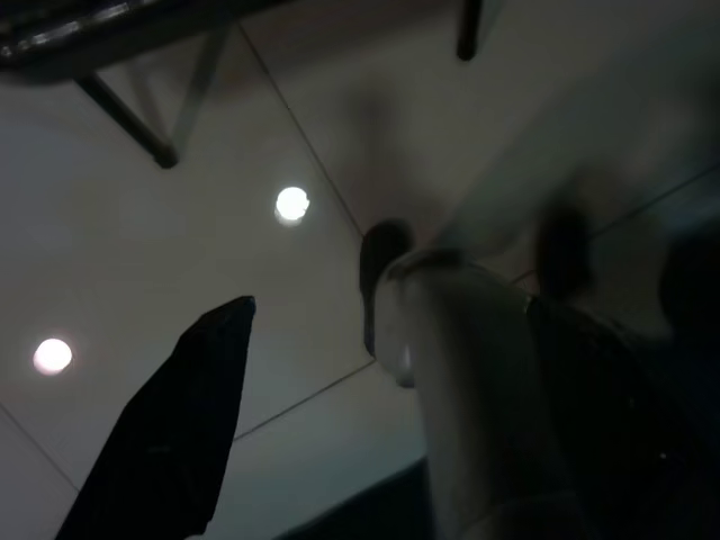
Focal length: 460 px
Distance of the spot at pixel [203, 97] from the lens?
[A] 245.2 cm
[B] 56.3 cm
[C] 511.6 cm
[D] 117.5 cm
B
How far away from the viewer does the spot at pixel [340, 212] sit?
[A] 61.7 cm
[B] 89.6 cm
A
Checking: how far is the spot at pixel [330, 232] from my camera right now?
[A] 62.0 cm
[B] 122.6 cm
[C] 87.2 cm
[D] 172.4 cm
A
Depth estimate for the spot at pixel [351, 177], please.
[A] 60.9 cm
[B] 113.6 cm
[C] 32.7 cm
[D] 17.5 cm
A
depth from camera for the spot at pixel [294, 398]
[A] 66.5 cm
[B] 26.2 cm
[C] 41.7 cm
A
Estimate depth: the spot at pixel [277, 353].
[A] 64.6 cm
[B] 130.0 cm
A
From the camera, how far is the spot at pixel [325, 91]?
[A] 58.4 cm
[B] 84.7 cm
A
